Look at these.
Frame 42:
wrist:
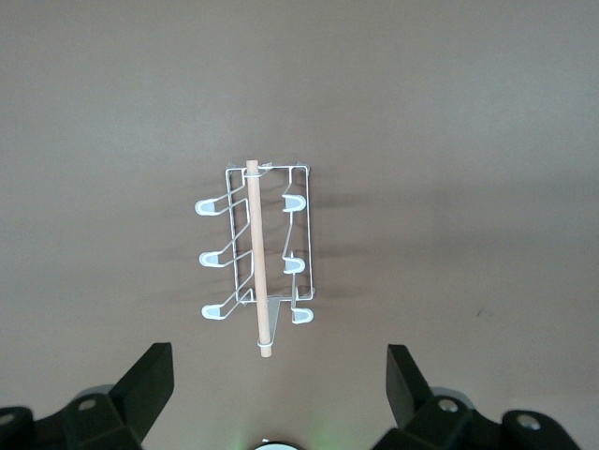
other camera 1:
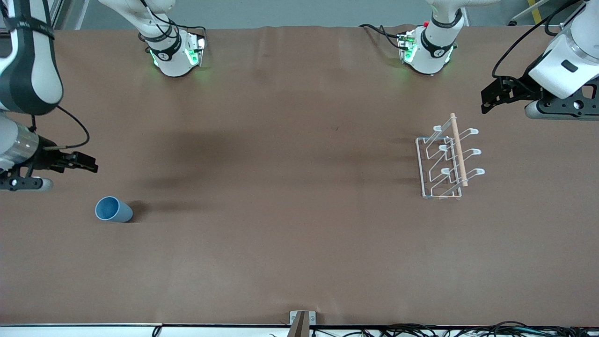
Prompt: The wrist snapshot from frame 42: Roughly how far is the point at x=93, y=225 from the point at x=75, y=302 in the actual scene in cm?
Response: 15.0 cm

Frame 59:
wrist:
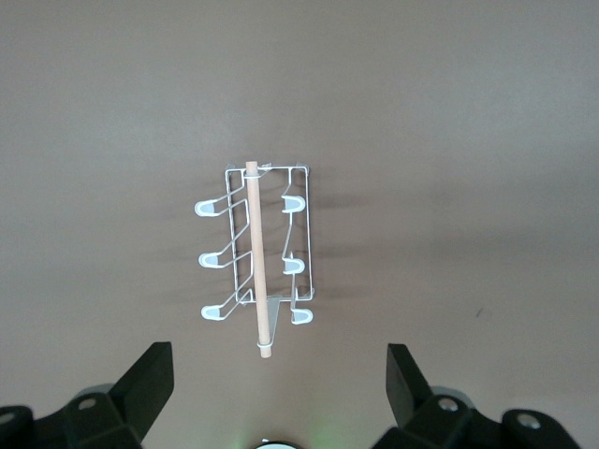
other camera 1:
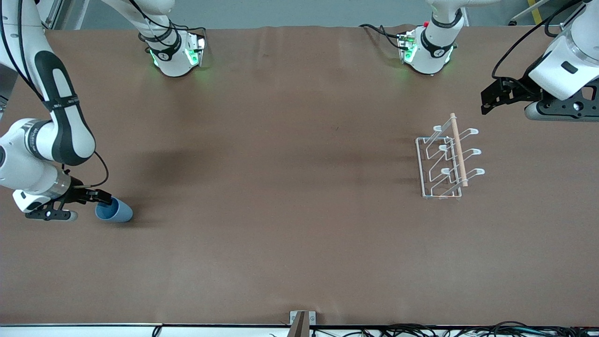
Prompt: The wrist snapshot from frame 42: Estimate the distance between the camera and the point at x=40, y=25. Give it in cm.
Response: 55.4 cm

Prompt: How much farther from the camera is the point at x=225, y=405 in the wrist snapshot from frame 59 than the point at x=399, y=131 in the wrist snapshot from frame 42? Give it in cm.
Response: 10.5 cm

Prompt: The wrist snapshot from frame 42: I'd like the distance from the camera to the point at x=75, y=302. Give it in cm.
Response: 64.3 cm

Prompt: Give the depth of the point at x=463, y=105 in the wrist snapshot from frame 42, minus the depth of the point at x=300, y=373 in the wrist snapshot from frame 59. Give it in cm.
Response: -9.9 cm

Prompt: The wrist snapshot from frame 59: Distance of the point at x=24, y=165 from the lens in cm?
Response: 59.5 cm

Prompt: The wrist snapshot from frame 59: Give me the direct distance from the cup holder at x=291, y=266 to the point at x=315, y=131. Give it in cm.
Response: 23.7 cm

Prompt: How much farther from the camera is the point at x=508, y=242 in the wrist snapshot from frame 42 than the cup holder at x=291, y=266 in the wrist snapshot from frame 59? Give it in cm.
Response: 15.0 cm

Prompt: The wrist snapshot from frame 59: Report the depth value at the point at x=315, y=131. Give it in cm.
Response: 57.8 cm

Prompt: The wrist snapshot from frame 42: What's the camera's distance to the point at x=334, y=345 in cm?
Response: 65.2 cm

